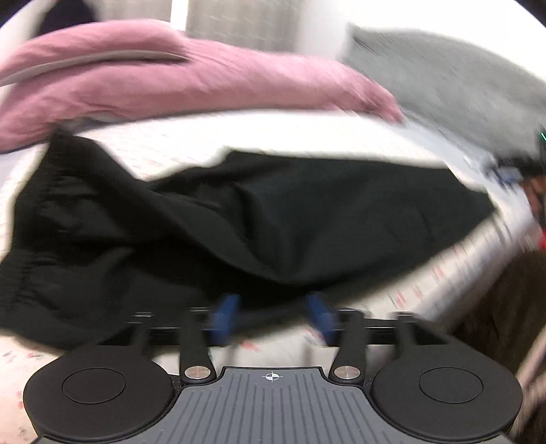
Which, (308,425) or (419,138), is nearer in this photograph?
(308,425)

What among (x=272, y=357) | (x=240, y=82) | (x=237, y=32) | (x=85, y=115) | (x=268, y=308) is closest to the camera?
(x=272, y=357)

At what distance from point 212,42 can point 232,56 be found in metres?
0.229

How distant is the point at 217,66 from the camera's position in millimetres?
605

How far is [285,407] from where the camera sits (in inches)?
1.86

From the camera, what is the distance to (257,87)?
26.51 inches

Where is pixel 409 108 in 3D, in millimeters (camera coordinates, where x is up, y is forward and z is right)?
(709, 1176, 796)

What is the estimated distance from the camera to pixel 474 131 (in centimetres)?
86.1

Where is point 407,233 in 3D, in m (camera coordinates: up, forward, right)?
(-0.002, 0.243, 0.145)

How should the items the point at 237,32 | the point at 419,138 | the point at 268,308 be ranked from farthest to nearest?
the point at 237,32 > the point at 419,138 > the point at 268,308

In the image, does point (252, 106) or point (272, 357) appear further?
point (252, 106)

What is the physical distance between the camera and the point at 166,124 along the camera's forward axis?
0.536 metres

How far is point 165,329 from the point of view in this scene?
82 millimetres

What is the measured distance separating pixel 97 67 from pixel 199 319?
2.381ft

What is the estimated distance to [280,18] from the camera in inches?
70.48

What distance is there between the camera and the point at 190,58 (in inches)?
22.58

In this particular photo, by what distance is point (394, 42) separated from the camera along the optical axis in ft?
3.748

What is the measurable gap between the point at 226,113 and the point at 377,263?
1.982 feet

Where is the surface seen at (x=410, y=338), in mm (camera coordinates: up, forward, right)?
(-36, 71, 47)

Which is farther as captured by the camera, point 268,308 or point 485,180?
point 485,180

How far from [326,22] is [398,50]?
973 millimetres

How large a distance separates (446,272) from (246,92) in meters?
0.688

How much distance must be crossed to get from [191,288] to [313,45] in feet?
8.474
